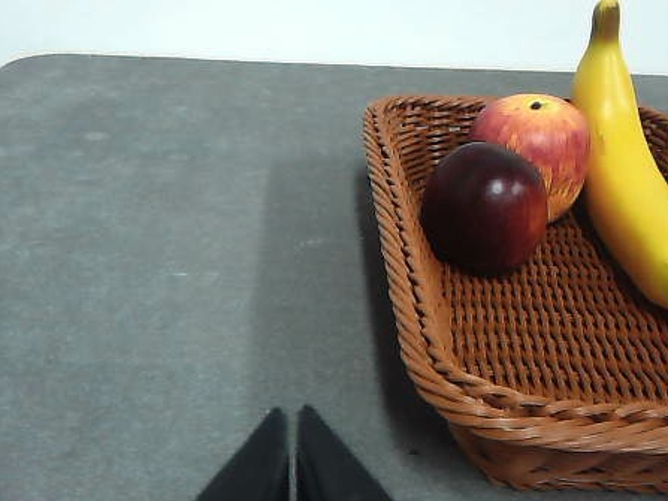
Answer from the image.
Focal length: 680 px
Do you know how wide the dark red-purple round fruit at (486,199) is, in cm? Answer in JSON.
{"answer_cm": 6.2}
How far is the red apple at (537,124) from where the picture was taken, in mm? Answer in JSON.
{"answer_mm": 369}
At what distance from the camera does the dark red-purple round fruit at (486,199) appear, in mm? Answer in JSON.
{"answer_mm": 329}
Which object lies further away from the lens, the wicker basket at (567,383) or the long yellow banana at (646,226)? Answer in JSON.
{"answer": "long yellow banana"}
